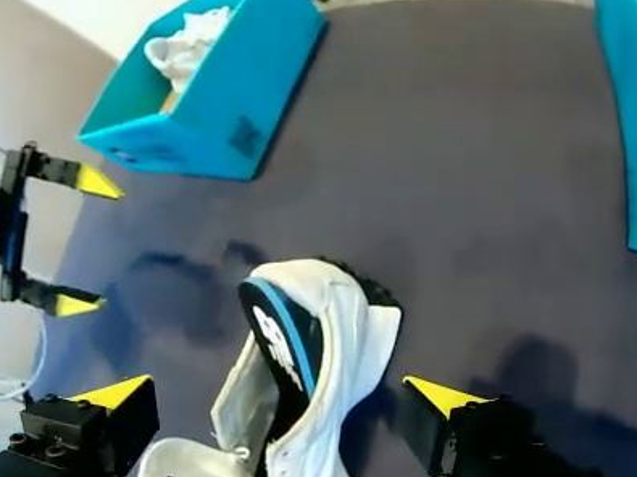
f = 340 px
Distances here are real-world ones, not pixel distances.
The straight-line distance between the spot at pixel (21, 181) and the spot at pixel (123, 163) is 40.5 cm.
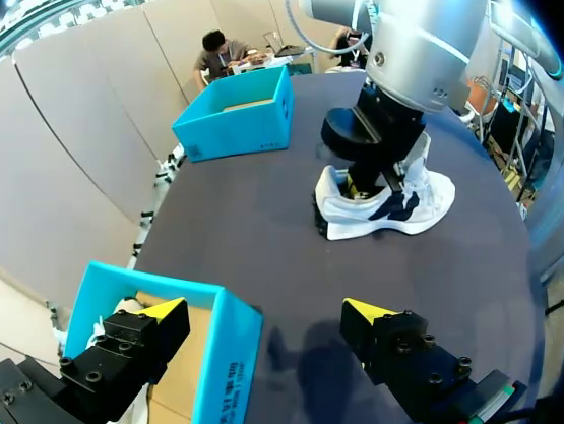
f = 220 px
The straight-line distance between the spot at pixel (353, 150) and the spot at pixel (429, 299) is 26.3 cm.
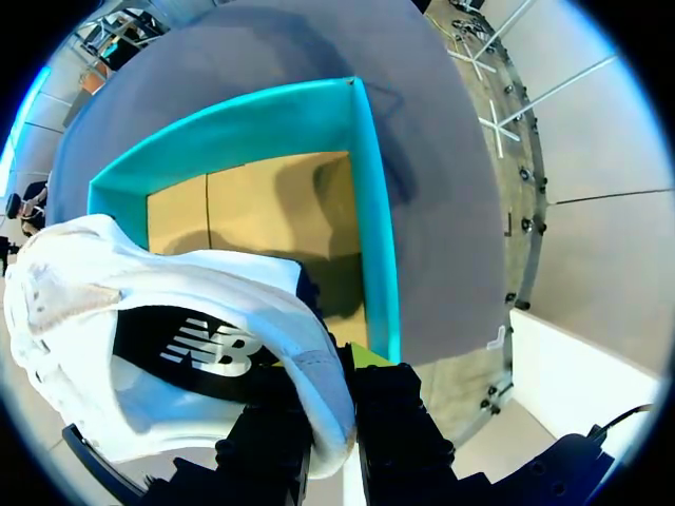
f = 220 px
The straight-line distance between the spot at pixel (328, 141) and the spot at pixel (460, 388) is 158.4 cm.
